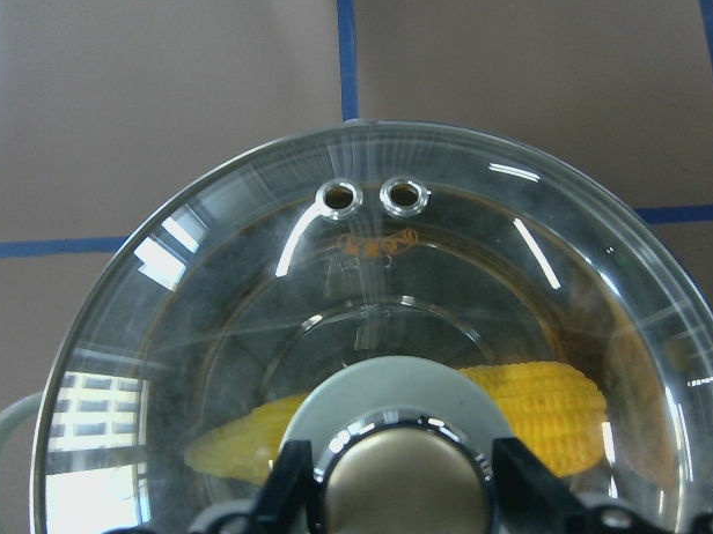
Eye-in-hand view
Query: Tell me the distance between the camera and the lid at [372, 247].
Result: That's 216 mm.
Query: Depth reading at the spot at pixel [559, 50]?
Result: Its depth is about 338 mm.
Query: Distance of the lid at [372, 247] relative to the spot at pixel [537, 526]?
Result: Estimated: 124 mm.
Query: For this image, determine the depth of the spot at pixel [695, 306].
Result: It's 178 mm away.
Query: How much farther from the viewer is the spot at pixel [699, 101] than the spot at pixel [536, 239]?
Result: The spot at pixel [699, 101] is 128 mm farther back.
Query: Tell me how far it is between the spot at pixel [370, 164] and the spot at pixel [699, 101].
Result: Approximately 256 mm.
